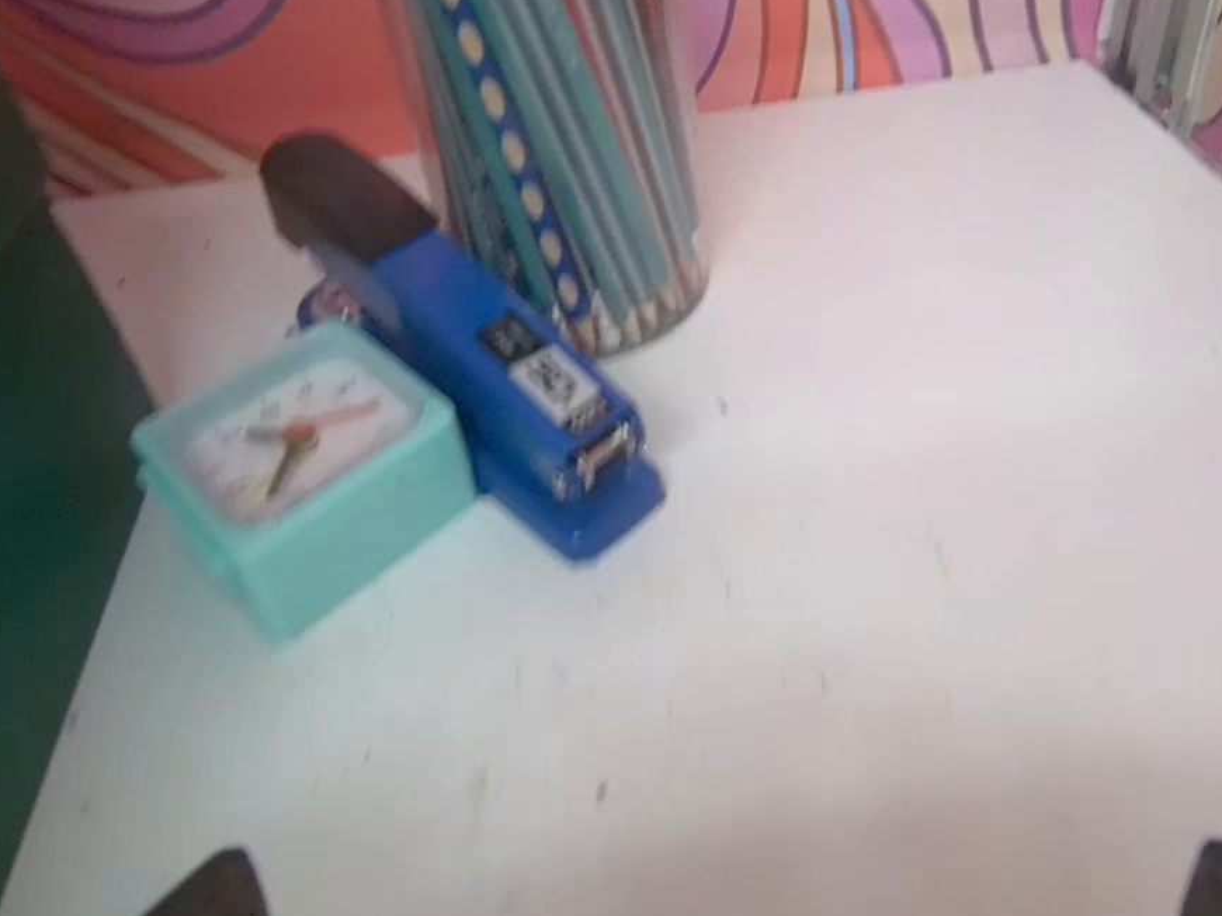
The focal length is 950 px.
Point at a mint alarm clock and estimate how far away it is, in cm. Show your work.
Pixel: (304, 471)
Edges: (243, 372), (386, 565)
Apparent size = sqrt((386 - 243)^2 + (565 - 372)^2) = 240 px
True size: about 6.2 cm
Depth = focal length * true size / apparent size = 950 * 6.2 / 240 = 24.5 cm
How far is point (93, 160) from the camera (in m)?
0.419
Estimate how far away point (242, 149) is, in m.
0.425
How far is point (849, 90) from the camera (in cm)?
45.6
